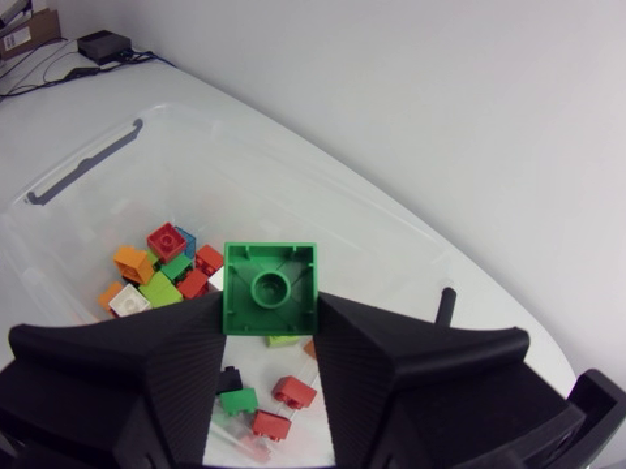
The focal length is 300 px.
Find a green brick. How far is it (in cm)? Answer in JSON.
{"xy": [269, 297], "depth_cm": 10.0}
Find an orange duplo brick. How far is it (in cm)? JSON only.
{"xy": [131, 259], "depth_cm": 26.0}
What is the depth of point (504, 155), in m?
0.314
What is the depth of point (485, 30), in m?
0.241
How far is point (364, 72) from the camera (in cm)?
40.3
